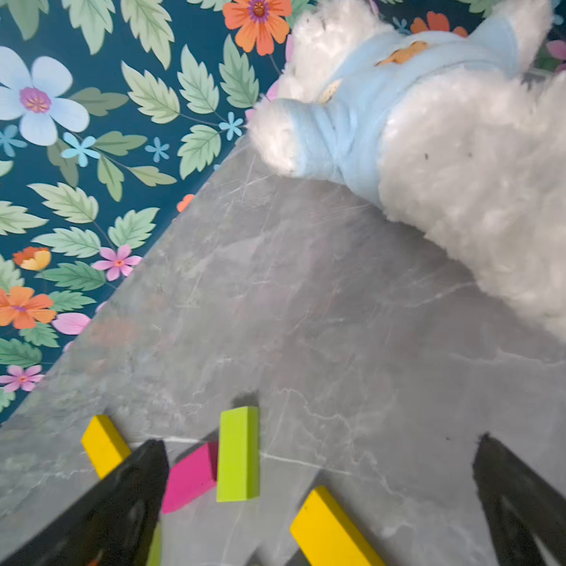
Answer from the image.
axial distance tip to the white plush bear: 5.0 cm
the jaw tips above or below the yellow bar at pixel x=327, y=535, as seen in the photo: above
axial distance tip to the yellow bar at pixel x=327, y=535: 4.5 cm
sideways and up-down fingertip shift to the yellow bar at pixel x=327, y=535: right: 1.2 cm and down: 13.0 cm
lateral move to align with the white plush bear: right: 8.3 cm
